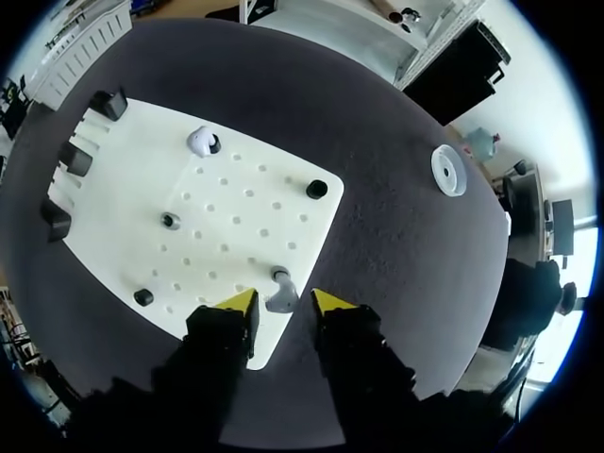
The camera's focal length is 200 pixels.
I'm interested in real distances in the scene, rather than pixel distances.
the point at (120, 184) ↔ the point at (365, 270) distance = 21.1 cm
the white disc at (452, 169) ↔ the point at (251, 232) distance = 24.3 cm
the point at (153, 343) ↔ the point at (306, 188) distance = 17.6 cm
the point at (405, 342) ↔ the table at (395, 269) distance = 8.3 cm
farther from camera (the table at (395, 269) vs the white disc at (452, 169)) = the white disc
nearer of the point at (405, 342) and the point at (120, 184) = the point at (120, 184)
